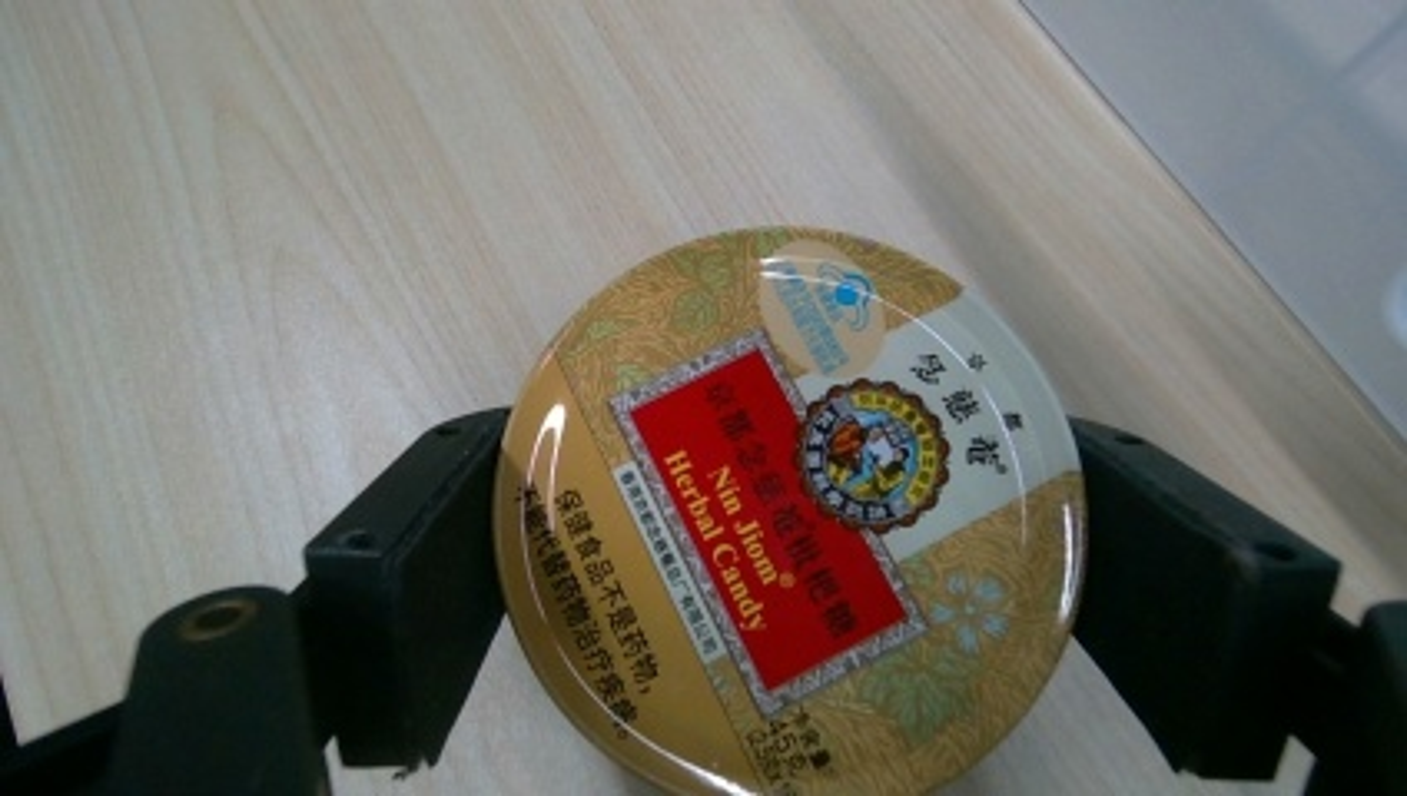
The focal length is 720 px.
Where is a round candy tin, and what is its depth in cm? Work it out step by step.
Pixel: (788, 505)
Opposite edges: (496, 510), (1080, 510)
Size in the image = 1080 − 496 = 584 px
Physical size ≈ 6.4 cm
Depth = focal length × physical size ÷ size in the image = 720 × 6.4 ÷ 584 = 7.9 cm
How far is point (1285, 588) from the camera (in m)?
0.062
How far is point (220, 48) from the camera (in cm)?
15.9
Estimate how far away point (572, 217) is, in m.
0.144
